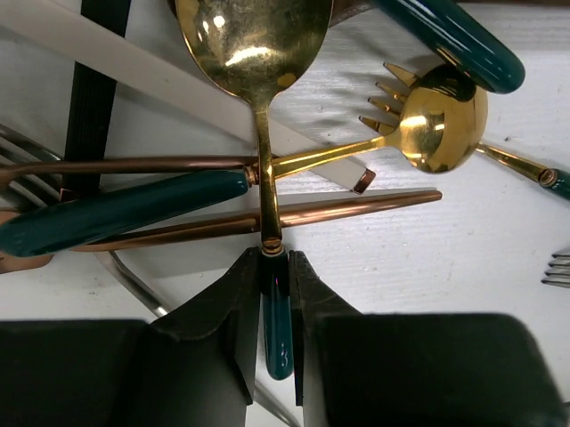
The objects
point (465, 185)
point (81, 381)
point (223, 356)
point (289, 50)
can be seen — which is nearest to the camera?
point (81, 381)

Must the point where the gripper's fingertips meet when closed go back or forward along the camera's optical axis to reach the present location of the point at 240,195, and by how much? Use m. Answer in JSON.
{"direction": "back", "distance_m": 0.023}

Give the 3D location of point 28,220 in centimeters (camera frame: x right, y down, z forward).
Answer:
(-8.2, 0.1, 10.9)

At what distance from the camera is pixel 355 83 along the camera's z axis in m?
0.12

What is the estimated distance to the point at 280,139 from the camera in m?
0.13

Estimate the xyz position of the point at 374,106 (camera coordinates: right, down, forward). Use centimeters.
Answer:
(3.3, -4.2, 13.1)

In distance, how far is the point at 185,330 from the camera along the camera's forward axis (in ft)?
0.22

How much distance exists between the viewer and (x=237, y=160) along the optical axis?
0.408 feet

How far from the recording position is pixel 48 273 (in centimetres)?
13.5

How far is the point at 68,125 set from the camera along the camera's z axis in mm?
112

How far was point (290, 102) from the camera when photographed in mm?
124

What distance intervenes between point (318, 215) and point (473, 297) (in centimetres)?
11.3

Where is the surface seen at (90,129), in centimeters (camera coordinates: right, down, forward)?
(-6.5, -2.9, 11.4)

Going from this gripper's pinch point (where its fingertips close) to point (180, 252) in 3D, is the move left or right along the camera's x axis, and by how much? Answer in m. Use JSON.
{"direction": "left", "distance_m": 0.038}

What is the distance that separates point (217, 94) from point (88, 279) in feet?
0.30

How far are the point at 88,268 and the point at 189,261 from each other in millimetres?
39

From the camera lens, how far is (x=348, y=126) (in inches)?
5.22

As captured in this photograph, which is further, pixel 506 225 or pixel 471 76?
pixel 506 225

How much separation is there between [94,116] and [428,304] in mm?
178

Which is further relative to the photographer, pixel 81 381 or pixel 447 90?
pixel 447 90

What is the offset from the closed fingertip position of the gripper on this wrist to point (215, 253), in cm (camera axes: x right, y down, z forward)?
(-2.4, -0.2, -0.4)

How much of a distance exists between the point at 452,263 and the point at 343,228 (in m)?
0.07

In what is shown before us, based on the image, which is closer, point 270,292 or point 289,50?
point 289,50

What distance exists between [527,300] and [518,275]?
2.4 centimetres

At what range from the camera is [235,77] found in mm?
108

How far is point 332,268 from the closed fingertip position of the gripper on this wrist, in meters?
0.03

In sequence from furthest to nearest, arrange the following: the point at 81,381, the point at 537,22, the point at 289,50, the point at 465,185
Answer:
the point at 465,185 > the point at 537,22 > the point at 289,50 > the point at 81,381
